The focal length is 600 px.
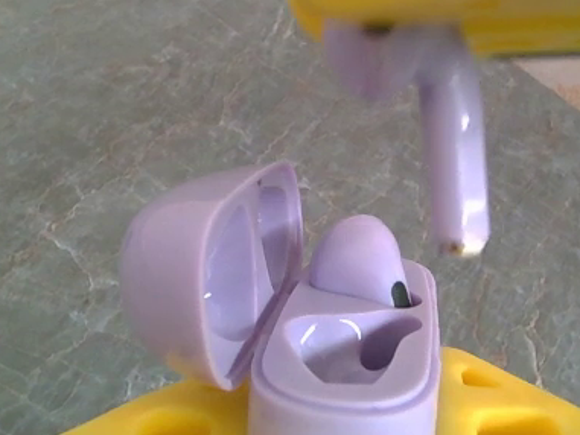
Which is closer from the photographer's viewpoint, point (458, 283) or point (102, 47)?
point (458, 283)

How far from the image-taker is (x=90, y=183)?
35.8 centimetres

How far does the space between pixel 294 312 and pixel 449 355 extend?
0.025 metres

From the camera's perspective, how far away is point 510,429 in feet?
0.225

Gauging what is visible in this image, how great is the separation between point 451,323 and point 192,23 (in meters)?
0.316

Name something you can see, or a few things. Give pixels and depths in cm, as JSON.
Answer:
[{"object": "lid", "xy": [201, 263], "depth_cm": 5.9}, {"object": "lavender charging case", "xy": [346, 409], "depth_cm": 5.6}]

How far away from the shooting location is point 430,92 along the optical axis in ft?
0.195

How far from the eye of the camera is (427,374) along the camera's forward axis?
0.201ft

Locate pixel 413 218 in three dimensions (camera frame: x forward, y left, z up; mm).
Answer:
(414, -86, 0)

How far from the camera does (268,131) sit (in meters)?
0.432

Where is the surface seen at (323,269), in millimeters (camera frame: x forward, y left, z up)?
(80, -5, -7)

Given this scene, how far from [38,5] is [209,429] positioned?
461 millimetres

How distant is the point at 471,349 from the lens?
0.353m

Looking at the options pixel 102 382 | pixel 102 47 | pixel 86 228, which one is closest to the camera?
pixel 102 382

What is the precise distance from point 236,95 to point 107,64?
94 mm

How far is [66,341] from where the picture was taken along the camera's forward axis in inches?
11.55

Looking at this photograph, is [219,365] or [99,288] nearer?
[219,365]

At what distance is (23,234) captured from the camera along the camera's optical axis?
12.73 inches
